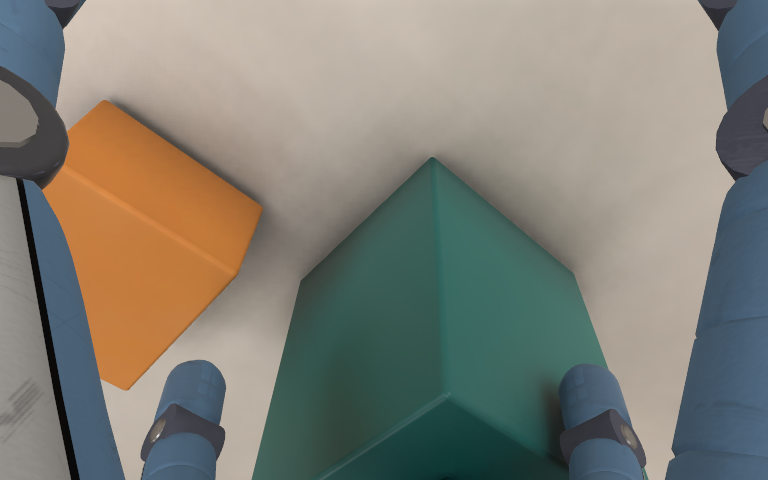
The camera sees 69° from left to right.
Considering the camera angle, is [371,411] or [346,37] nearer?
[371,411]

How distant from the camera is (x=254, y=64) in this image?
0.743 feet

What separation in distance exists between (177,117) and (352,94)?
0.252ft

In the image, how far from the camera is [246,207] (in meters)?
0.251

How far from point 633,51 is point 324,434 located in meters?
0.182

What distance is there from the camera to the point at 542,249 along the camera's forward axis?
0.270 metres

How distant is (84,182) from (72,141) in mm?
19

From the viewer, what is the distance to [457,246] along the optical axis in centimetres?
20.3

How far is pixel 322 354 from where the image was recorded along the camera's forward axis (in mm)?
216

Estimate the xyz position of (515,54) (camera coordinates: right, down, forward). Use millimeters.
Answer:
(52, -73, 220)

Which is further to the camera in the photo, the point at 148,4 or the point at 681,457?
the point at 148,4

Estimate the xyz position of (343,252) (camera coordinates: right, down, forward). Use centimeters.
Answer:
(-1.9, 0.6, 26.4)

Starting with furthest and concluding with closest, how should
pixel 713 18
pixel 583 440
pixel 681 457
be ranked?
1. pixel 583 440
2. pixel 713 18
3. pixel 681 457

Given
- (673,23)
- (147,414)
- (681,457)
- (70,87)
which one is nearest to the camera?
(681,457)

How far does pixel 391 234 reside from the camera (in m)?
0.230

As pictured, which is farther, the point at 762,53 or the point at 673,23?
the point at 673,23

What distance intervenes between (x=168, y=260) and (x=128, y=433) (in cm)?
22.4

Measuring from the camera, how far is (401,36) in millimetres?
217

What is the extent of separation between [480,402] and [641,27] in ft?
0.511

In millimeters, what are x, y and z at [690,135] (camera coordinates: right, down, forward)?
(129, -44, 237)

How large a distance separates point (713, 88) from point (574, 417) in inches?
5.93

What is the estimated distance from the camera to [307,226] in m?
0.273

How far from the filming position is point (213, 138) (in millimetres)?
247
